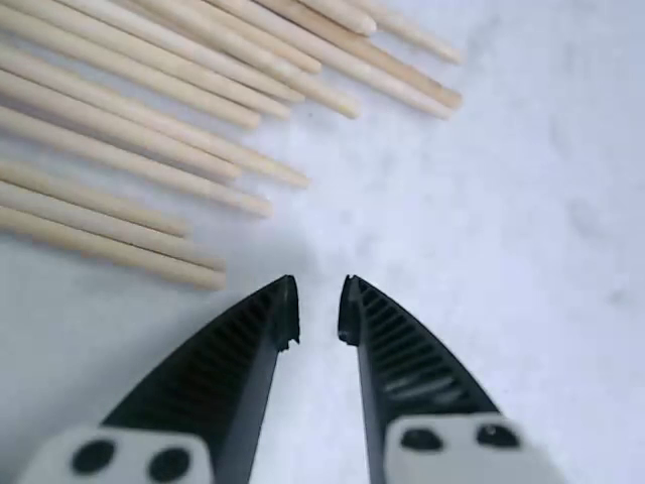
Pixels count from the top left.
[request] Based on this photo, what's the distance between point (115,106) and point (95,454)? Report lengths in centimeters. Digits only.
[reply] 9.4
[request] is point (115,106) behind point (564,403) depth-wise
[reply] Nope.
[request] distance from camera to point (95,454)? Report lengths in centimeters. Digits only.
[reply] 7.1
